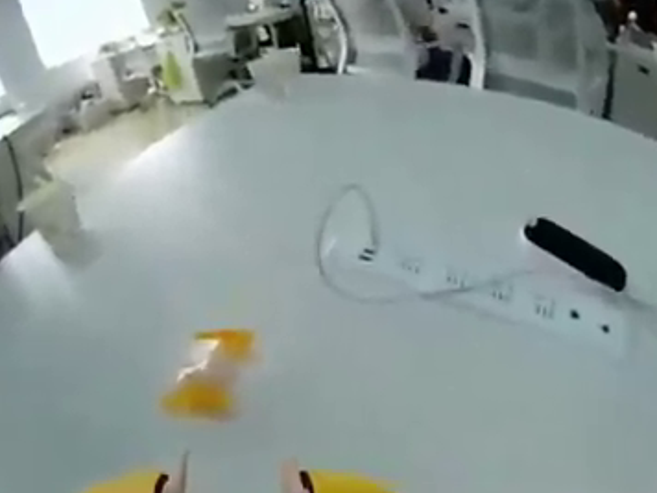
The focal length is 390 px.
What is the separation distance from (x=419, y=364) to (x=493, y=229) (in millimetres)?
184

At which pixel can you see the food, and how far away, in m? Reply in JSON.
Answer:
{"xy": [207, 373], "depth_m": 0.251}

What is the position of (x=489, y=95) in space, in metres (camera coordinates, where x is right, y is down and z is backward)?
(0.343, -0.310, -0.719)

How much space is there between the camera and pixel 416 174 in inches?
18.76

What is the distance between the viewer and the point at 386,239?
15.06 inches

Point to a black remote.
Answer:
(576, 253)

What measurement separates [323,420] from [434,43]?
6.247 feet

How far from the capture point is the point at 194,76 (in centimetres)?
324.2

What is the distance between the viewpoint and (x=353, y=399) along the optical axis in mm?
252

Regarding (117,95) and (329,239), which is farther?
(117,95)

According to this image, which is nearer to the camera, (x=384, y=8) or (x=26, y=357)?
(x=26, y=357)

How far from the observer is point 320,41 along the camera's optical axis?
3.587 m

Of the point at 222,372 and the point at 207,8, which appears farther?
the point at 207,8

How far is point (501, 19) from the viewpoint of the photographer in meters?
1.147

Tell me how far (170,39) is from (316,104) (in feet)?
10.627

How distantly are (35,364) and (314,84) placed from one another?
0.774 m

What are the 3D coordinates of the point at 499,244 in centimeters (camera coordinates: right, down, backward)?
(17.1, -0.6, -36.5)

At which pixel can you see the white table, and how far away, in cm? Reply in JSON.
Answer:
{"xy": [414, 370], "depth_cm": 26.6}

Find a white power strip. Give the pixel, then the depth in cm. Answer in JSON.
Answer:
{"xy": [506, 296], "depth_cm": 31.2}

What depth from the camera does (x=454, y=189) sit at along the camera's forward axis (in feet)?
1.464

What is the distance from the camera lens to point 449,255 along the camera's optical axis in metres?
0.358
